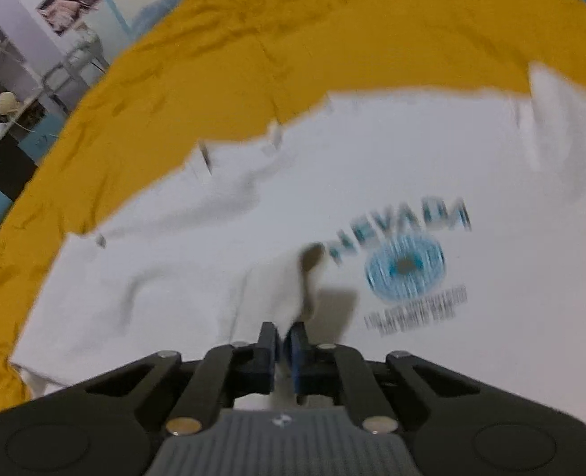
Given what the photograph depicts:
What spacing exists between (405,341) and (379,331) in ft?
0.056

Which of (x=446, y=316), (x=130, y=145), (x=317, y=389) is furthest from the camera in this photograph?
(x=130, y=145)

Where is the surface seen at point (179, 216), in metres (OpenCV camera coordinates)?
(-0.121, -0.023, 0.339)

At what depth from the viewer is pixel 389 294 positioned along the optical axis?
193 millimetres

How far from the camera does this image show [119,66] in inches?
38.18

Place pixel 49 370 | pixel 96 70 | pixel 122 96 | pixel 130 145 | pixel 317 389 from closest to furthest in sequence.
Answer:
pixel 317 389 → pixel 49 370 → pixel 130 145 → pixel 122 96 → pixel 96 70

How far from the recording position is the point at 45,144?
162.9 cm

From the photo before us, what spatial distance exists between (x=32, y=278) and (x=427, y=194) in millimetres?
579

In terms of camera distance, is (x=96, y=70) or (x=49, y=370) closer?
(x=49, y=370)

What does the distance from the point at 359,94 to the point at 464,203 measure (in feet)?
0.643

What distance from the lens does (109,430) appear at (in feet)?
0.160

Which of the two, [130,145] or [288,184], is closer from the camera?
[288,184]

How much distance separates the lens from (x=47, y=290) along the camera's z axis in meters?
0.328

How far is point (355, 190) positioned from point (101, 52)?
6.900 ft

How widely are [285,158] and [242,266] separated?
129 millimetres

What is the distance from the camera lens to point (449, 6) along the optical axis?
1.406ft

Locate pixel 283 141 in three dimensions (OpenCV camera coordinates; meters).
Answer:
(-0.011, -0.106, 0.353)

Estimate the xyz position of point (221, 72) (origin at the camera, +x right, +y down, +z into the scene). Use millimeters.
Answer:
(-146, -341, 615)

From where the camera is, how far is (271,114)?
40.9 centimetres

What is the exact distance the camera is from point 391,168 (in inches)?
10.21

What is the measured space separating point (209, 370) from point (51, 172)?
931mm

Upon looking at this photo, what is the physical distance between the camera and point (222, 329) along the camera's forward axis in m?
0.220

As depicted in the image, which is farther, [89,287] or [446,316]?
[89,287]
